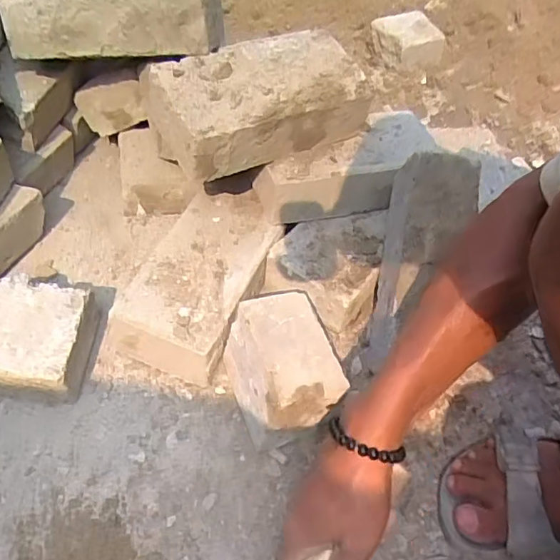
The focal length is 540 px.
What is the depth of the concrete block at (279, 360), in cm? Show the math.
Edges: (243, 301), (303, 433)
Actual span ≈ 13.3 cm
Apparent span = √((303 - 243)² + (433 - 301)²) = 145 px
Distance = focal length × actual span / apparent span = 540 × 13.3 / 145 = 49.5 cm
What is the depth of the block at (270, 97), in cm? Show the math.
Edges: (151, 126), (364, 74)
Actual span ≈ 23.4 cm
Apparent span = √((364 - 151)² + (126 - 74)²) = 219 px
Distance = focal length × actual span / apparent span = 540 × 23.4 / 219 = 57.7 cm
